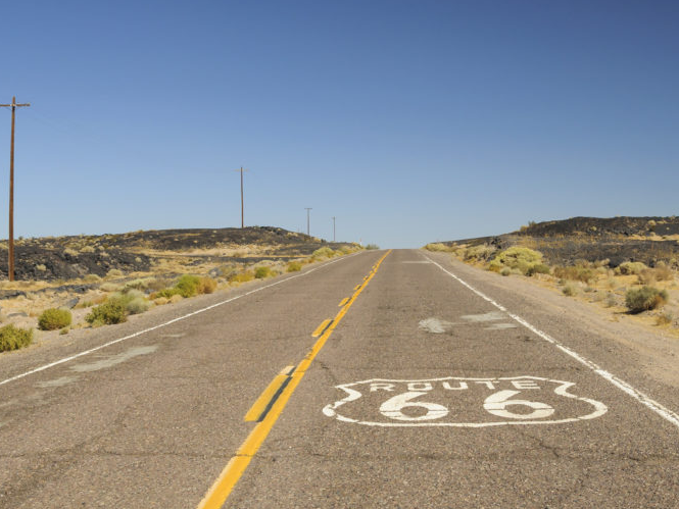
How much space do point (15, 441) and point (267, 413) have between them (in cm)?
233

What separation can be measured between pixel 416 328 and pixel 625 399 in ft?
22.9

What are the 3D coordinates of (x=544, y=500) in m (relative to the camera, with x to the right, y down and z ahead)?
(1.39, 1.66, 4.89)

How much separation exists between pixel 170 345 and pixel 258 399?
5.52 metres

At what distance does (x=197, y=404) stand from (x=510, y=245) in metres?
70.4

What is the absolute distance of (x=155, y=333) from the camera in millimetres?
16139

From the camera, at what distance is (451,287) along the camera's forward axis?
1044 inches

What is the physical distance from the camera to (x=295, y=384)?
9635mm

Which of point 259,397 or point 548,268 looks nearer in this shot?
point 259,397

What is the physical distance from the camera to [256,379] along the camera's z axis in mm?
10043

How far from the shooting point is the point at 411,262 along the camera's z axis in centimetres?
5304

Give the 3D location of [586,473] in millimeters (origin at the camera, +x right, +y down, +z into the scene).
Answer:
(1869, 1665, 5441)

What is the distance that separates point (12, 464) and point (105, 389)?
3.35 metres

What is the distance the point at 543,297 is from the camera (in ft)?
75.1

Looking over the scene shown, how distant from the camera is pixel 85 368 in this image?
1184 centimetres

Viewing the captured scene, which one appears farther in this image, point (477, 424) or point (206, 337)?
point (206, 337)

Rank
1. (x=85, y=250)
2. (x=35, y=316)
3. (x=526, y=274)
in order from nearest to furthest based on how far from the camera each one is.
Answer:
(x=35, y=316) → (x=526, y=274) → (x=85, y=250)

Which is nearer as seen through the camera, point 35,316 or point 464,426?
point 464,426

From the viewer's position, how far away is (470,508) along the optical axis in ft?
15.9

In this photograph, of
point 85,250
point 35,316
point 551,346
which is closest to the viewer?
point 551,346

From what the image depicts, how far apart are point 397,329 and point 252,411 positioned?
6918mm

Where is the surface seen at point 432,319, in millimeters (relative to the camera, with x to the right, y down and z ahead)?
(2086, 1461, 16349)

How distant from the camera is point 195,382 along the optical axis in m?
10.1
